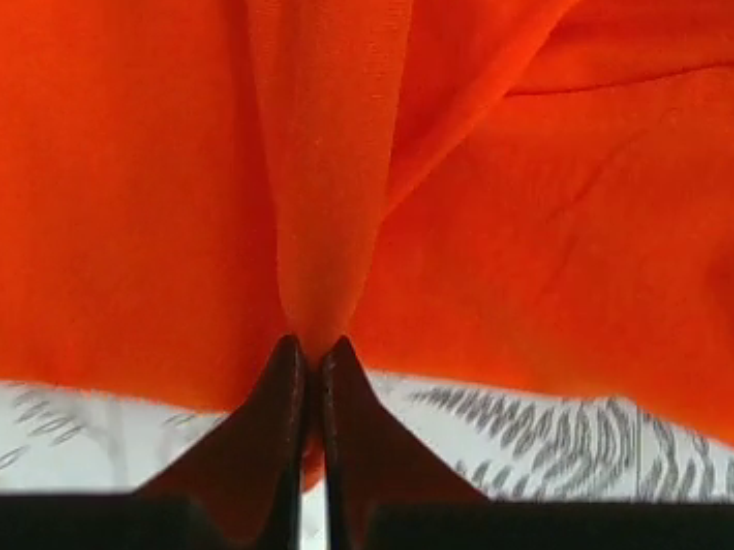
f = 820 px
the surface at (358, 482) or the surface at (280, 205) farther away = The surface at (280, 205).
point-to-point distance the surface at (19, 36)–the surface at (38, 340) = 0.06 m.
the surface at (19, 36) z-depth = 0.16 m.
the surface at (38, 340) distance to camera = 0.18 m.
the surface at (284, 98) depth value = 0.14 m.
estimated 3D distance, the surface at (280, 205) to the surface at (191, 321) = 0.04 m.
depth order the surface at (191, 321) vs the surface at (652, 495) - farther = The surface at (652, 495).
